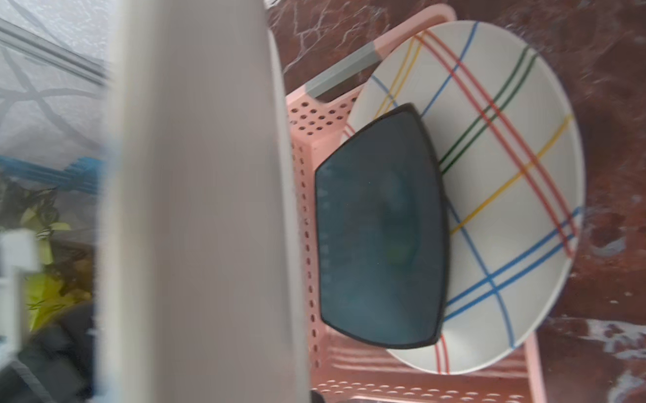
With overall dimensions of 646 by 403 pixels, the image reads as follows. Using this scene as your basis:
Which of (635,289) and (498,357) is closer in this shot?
(498,357)

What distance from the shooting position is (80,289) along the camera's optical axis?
54.3 centimetres

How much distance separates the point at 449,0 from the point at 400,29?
11.0 cm

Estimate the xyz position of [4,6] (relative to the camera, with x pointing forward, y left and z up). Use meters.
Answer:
(0.563, 0.589, 0.338)

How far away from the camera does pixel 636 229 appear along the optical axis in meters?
0.25

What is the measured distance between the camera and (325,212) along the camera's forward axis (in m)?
0.38

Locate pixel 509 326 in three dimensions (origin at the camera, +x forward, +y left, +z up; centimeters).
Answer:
(19.6, -10.3, -6.6)

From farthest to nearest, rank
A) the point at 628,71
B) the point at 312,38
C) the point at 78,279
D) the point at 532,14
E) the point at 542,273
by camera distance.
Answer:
the point at 78,279, the point at 312,38, the point at 532,14, the point at 628,71, the point at 542,273

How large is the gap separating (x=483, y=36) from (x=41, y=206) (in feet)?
1.95

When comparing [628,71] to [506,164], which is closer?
[506,164]

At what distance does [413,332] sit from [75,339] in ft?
0.82

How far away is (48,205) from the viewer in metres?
0.48

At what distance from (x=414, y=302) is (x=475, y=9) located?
274mm

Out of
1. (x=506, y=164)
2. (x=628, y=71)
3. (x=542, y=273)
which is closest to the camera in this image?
(x=542, y=273)

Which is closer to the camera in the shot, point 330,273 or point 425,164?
point 425,164

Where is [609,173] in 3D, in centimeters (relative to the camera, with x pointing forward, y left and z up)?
(26.7, -20.6, 1.8)

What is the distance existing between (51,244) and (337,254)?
0.43 meters

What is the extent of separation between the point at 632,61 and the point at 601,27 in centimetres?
3.5

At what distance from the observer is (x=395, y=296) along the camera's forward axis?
0.28 meters

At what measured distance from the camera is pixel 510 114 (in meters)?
0.22

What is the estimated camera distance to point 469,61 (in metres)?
0.24

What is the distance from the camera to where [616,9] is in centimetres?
28.5

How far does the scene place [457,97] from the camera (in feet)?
0.81
